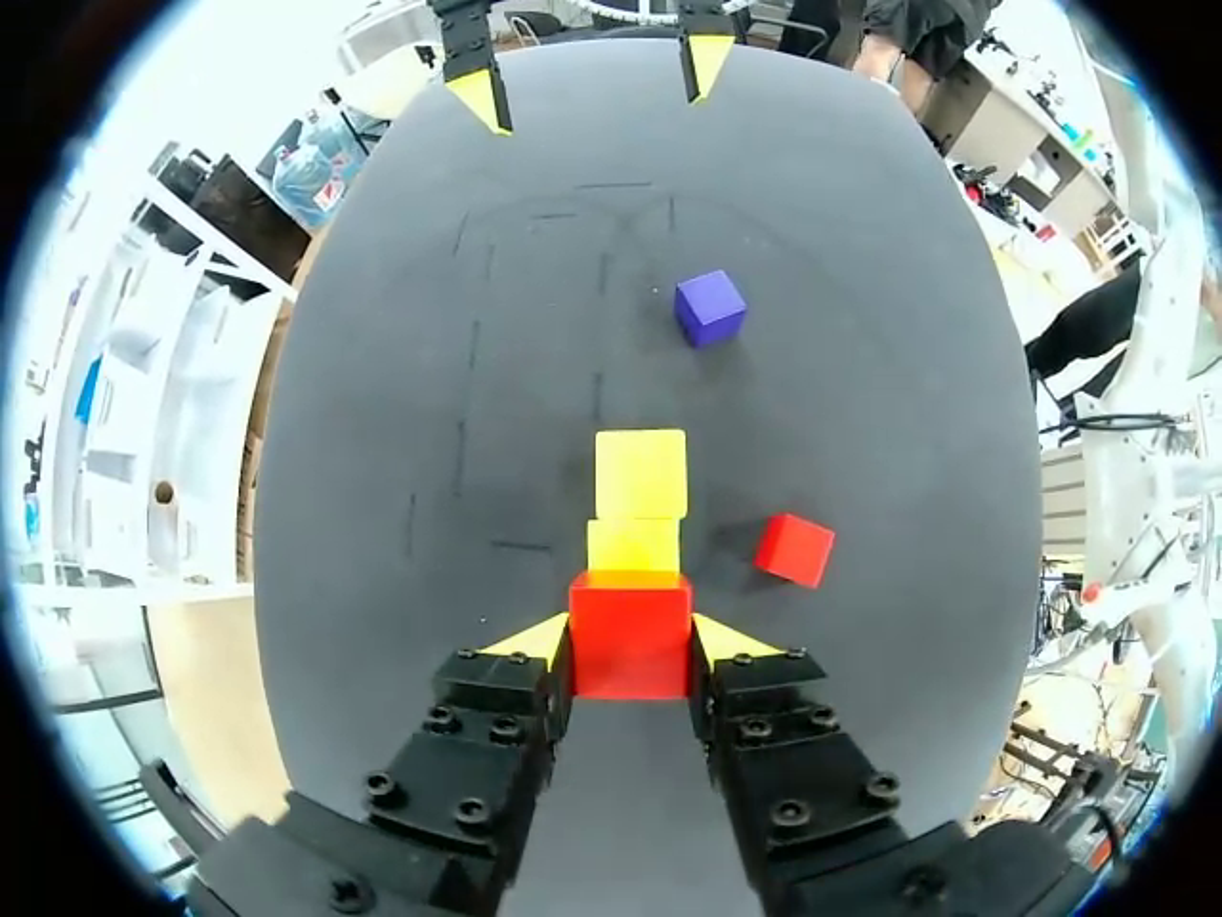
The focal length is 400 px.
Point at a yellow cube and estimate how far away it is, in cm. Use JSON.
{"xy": [638, 463], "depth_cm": 13.7}
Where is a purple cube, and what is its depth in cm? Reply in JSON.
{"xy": [711, 310], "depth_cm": 20.8}
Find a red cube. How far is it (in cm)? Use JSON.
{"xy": [795, 545], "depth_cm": 18.8}
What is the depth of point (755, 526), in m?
0.219
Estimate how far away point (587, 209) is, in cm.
25.6
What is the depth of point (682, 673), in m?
0.102
